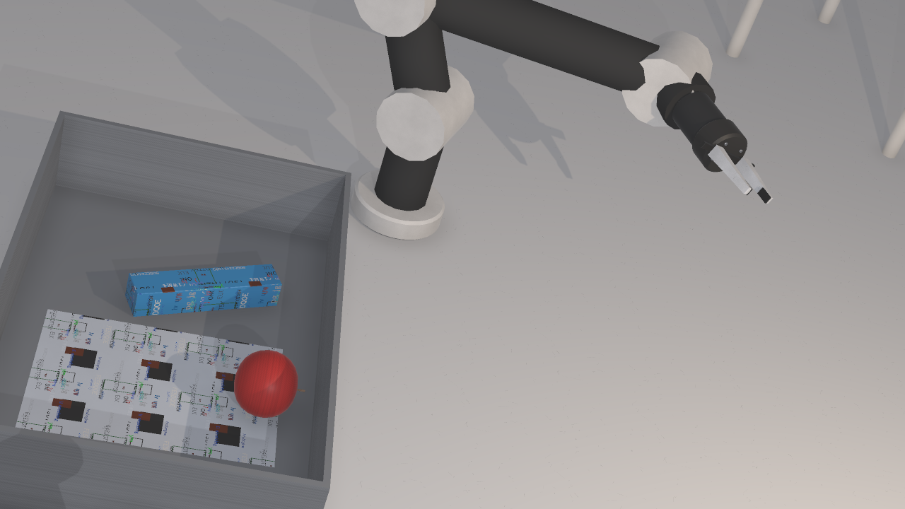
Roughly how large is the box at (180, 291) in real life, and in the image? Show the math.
Physical size ≈ 20.2 cm
Edge pixels: (125, 295), (282, 284)
Size in pixels = sqrt((282 - 125)^2 + (295 - 284)^2) = 157 px
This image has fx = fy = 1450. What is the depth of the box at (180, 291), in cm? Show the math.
Distance from the camera = focal length * physical size / size in pixels = 1450 * 20.2 / 157 = 186.6 cm
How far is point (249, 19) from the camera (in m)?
2.526
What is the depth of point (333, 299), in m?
1.828
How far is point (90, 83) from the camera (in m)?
2.237
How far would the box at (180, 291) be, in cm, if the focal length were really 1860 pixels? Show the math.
Distance from the camera = focal length * physical size / size in pixels = 1860 * 20.2 / 157 = 239.3 cm
